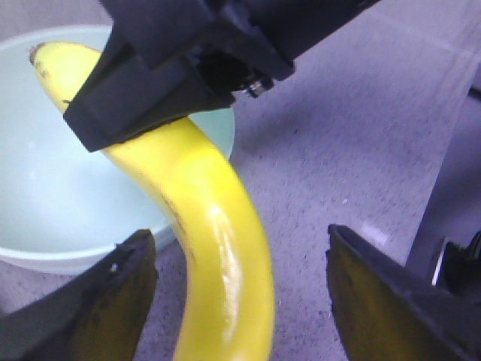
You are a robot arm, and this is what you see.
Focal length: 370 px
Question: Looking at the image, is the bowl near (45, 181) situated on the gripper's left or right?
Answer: left

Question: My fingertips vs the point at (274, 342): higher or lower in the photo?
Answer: higher

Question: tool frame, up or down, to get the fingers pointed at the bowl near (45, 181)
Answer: down

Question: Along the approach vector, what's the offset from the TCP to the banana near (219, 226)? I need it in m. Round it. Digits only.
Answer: 0.03

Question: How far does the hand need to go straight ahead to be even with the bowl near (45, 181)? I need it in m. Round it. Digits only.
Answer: 0.18

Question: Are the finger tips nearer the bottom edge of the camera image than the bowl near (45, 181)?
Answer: yes

